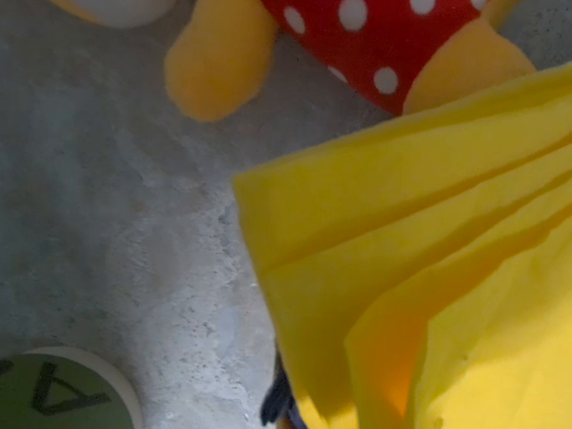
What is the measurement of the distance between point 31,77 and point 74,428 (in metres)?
0.114

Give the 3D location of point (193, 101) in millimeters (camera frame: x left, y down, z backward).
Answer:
(24, -30, -136)

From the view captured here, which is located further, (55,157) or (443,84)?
(55,157)

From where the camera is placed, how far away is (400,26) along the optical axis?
118 mm

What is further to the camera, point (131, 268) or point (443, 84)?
point (131, 268)

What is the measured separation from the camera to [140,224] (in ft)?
0.608

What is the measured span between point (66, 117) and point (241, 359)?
107 millimetres

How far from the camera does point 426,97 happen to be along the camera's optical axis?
0.396ft

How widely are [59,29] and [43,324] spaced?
101mm

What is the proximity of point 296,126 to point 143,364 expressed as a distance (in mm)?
107

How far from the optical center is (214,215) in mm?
183

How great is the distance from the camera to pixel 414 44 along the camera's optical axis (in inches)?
4.68

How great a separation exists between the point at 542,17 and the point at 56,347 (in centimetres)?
22.8

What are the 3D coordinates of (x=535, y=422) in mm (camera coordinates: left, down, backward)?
(-87, 69, -136)

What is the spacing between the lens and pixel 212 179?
181 millimetres

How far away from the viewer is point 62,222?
18.8 centimetres

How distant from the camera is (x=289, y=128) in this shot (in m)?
0.177

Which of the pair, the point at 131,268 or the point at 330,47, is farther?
the point at 131,268

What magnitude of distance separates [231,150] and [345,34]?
0.236 feet

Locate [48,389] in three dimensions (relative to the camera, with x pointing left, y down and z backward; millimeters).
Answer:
(70, 51, -156)

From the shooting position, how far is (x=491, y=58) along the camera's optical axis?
0.378 ft
